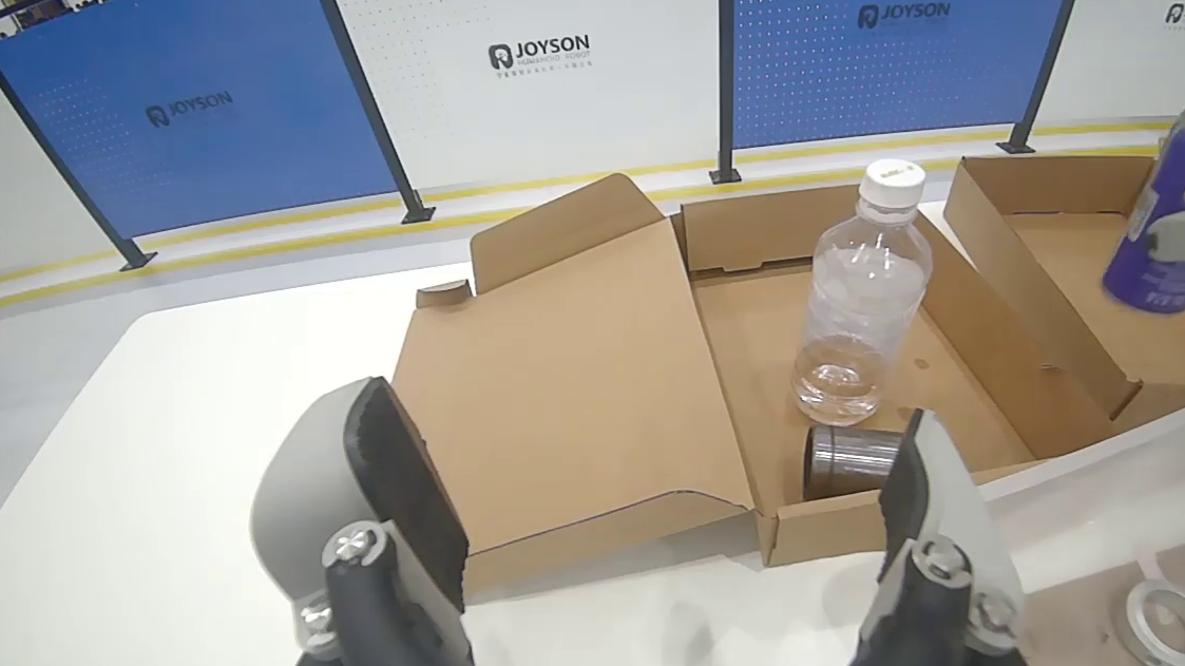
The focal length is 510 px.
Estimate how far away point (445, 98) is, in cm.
200.9
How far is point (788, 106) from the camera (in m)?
2.156
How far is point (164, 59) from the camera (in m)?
1.768
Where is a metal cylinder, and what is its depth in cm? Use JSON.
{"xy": [844, 461], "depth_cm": 29.6}
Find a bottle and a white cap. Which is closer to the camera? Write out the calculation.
Bottle: at (872, 264), depth ≈ 27.8 cm
White cap: at (891, 183), depth ≈ 24.8 cm
Depths: 24.8 < 27.8
Closer: white cap
